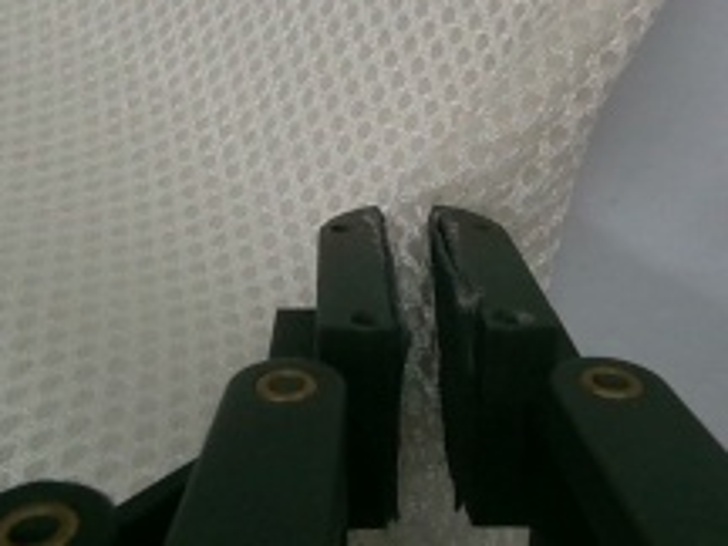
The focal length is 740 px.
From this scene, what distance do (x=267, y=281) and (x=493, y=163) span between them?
0.037 meters

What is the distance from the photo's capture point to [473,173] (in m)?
0.098

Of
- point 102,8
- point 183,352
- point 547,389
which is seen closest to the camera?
point 547,389

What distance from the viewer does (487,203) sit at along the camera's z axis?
0.099m

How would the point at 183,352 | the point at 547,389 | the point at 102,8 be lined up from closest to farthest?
the point at 547,389
the point at 183,352
the point at 102,8

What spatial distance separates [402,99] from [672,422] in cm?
6.6

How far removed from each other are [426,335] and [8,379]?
0.055 metres

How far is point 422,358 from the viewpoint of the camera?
0.304ft

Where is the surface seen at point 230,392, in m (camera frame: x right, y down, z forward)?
(-0.012, 0.011, 0.069)

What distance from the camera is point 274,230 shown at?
0.369 ft

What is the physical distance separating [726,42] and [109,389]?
11.4 centimetres

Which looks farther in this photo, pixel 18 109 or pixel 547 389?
pixel 18 109

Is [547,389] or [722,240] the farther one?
[722,240]

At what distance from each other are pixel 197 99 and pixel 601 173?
0.071 m

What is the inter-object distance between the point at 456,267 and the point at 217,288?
40 mm

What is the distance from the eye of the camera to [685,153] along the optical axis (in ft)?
0.392

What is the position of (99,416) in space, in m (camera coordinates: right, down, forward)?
(-0.034, 0.019, 0.096)

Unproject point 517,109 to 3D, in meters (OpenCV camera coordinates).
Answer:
(0.021, -0.022, 0.099)

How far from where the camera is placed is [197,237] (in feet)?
0.375

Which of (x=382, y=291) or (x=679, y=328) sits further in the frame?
(x=679, y=328)

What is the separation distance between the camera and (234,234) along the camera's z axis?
114 millimetres

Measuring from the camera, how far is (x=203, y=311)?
0.347 feet

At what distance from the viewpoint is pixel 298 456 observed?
6.1 centimetres
